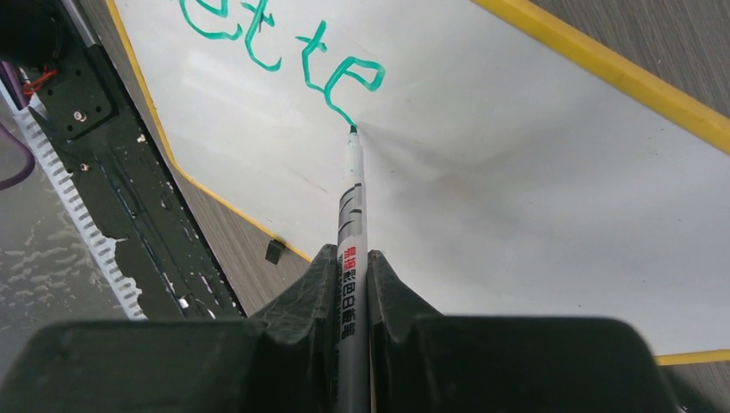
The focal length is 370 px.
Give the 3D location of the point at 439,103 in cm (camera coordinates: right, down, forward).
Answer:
(2.9, -4.0, 13.8)

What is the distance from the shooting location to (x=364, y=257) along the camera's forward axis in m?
0.123

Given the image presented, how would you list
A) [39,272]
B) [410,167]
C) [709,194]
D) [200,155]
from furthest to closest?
[39,272] > [200,155] > [410,167] > [709,194]

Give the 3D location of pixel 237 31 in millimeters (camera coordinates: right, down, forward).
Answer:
(-56, -82, 168)

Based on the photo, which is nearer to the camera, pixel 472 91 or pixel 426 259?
pixel 472 91

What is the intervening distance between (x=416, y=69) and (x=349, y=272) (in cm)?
7.6

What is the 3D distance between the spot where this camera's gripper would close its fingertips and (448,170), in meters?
0.055

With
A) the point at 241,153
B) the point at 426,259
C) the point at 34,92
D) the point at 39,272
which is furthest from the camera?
the point at 39,272

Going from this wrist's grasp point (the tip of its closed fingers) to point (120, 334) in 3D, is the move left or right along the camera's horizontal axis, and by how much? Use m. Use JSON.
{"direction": "left", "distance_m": 0.019}

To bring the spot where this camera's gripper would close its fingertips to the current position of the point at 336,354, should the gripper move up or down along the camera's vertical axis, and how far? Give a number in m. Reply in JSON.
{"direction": "down", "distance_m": 0.021}

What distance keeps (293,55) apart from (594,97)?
4.57 inches

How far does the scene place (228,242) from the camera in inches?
15.09

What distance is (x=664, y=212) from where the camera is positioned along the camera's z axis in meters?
0.122

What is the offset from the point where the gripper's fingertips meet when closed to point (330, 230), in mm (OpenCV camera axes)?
(-19, -4, 127)

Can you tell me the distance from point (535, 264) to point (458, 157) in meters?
0.065

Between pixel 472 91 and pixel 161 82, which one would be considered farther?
pixel 161 82

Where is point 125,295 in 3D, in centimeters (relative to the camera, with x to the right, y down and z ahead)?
(-26.2, 9.4, 41.1)

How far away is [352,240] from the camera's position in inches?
4.94

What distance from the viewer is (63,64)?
369 mm

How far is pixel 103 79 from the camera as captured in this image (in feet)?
1.223

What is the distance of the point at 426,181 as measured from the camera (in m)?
0.174

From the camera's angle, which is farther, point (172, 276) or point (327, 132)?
point (172, 276)

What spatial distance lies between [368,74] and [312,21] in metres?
0.029

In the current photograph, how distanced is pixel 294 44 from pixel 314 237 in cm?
17.1

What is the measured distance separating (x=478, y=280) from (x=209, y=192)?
0.842 feet

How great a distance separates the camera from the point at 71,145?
0.389 meters

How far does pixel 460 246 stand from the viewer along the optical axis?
196 mm
